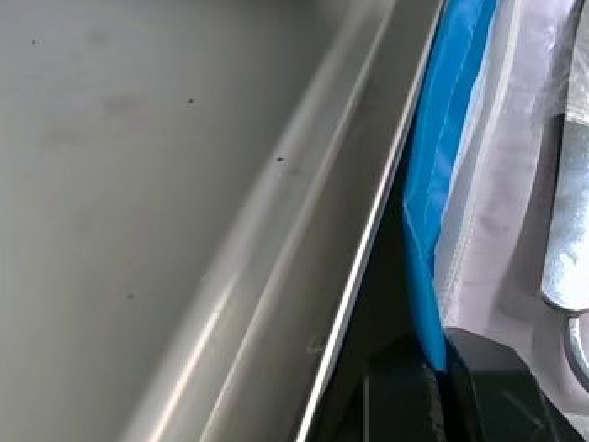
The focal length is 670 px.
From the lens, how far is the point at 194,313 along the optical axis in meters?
0.119

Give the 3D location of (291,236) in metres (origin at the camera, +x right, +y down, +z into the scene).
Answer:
(0.000, 0.003, 0.126)

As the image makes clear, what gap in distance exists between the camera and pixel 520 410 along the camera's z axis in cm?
6.6

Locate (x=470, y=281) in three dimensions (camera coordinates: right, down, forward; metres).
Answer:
(0.030, 0.010, 0.110)

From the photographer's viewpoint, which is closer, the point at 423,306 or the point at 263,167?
the point at 423,306

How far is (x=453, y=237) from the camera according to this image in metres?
0.110

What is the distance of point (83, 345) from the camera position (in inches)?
4.54

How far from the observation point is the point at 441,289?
10.3cm

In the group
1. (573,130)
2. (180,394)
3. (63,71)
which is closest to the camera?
(180,394)

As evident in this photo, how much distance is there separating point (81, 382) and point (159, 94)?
0.277ft

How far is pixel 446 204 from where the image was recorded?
109mm

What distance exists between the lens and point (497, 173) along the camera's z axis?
126 mm

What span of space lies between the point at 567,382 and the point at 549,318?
1.2cm

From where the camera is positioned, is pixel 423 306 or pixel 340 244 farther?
pixel 340 244

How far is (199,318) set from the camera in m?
0.117

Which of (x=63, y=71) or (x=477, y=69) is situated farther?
(x=63, y=71)

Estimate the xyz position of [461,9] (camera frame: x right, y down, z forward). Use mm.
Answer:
(34, -43, 136)

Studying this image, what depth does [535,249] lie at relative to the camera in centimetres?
11.6

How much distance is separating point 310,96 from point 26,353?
89mm

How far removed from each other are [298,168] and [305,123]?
0.73 inches

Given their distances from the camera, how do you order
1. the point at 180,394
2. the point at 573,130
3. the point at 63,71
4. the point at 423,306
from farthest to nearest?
the point at 63,71 → the point at 573,130 → the point at 180,394 → the point at 423,306

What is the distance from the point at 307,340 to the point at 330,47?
0.108 meters
